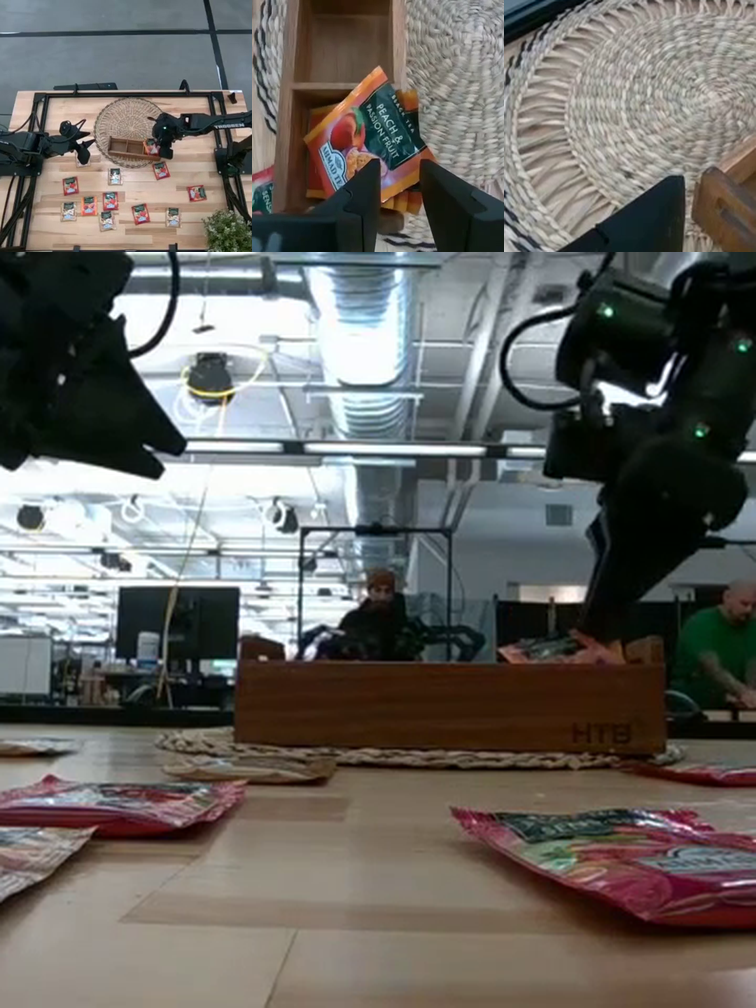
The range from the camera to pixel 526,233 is 11.6 inches.
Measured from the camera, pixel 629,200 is 12.1 inches away.
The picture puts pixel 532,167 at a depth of 13.0 inches.
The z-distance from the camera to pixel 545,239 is 11.4 inches.
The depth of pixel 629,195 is 12.2 inches.
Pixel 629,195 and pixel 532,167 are 2.9 inches apart.
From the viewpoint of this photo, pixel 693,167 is 12.6 inches away.
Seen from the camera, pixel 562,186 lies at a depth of 12.5 inches.
